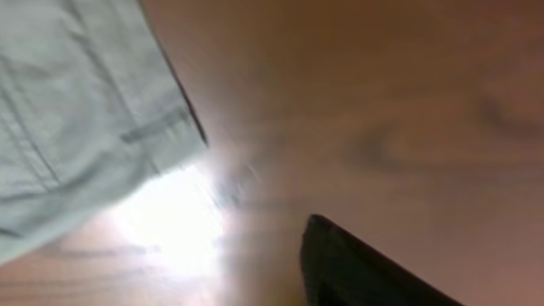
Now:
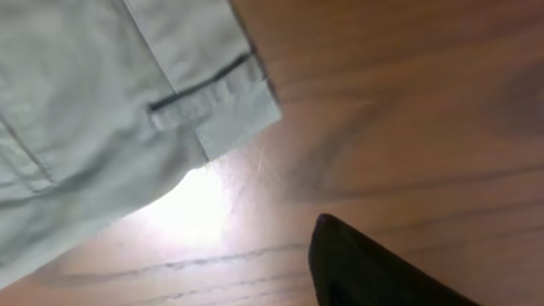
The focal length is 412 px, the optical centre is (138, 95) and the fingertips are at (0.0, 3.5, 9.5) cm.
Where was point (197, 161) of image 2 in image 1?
[153, 174]
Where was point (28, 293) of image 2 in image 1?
[39, 262]
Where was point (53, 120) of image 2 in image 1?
[63, 142]
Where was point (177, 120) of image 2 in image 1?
[139, 147]
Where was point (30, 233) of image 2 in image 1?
[42, 215]
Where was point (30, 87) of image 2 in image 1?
[50, 121]
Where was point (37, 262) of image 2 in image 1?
[46, 236]
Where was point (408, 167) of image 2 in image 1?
[296, 188]
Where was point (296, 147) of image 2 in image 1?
[220, 171]
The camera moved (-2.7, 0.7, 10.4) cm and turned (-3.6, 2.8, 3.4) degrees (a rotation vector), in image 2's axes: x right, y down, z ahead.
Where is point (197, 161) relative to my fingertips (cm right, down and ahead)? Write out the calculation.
Same point in image 1: (153, 174)
Lens distortion: small
With the camera's turn undone = (153, 174) rotated by (3.6, -2.8, -3.4) degrees = (137, 147)
Parallax in x = 137 - 197 = -60 px
Pixels from centre = 137 - 138 = -1 px
Depth = (focal length * move right - pixels from centre * move ahead) / parallax = (412 * (-2.7) - (-1) * 10.4) / (-60) = (-1112.4 - (-10.4)) / (-60) = -1102 / (-60) = 18.4 cm
Right of the camera = (x - centre x) * depth / focal length = (197 - 138) * 18.4 / 412 = 2.6 cm
Down from the camera = (y - centre y) * depth / focal length = (161 - 95) * 18.4 / 412 = 2.9 cm
From the fingertips = (right, down, depth) - fingertips = (2.6, 2.9, 18.4) - (0.0, 3.5, 9.5) = (2.6, -0.6, 8.9) cm
Is that point where the fingertips would close? no
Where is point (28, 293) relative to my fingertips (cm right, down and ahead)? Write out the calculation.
Same point in image 1: (39, 262)
Lens distortion: small
With the camera's turn undone = (39, 262) rotated by (3.6, -2.8, -3.4) degrees = (29, 240)
Parallax in y = 240 - 293 = -53 px
Pixels from centre = 240 - 95 = 145 px
Depth = (focal length * move down - pixels from centre * move ahead) / parallax = (412 * 0.7 - 145 * 10.4) / (-53) = (288.4 - 1508) / (-53) = -1219.6 / (-53) = 23.0 cm
Right of the camera ~ -6.2 cm
Down from the camera ~ 11.2 cm
From the fingertips = (right, down, depth) - fingertips = (-6.2, 11.2, 23.0) - (0.0, 3.5, 9.5) = (-6.2, 7.7, 13.5) cm
Is that point where the fingertips would close? no
